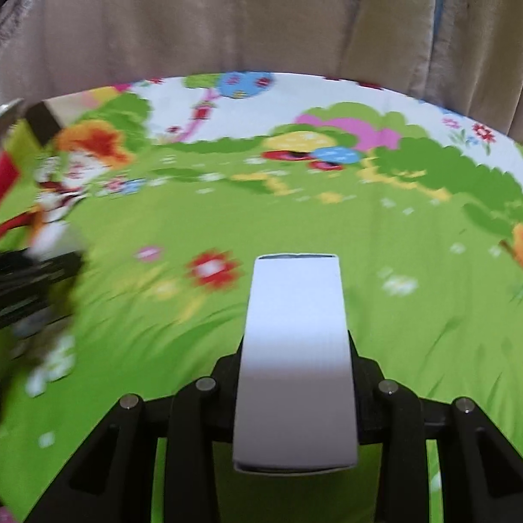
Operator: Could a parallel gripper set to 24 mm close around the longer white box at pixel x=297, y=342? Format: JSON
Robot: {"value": false}
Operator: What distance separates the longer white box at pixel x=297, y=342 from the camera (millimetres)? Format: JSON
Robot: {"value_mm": 83}
